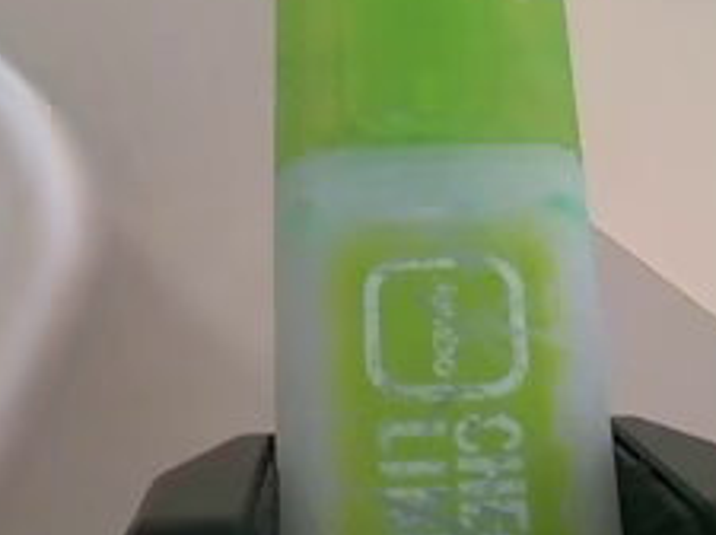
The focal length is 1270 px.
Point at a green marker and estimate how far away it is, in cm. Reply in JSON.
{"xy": [434, 523], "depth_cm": 8.2}
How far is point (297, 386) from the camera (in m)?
0.09
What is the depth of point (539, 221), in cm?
9.2
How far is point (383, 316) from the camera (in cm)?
8.9
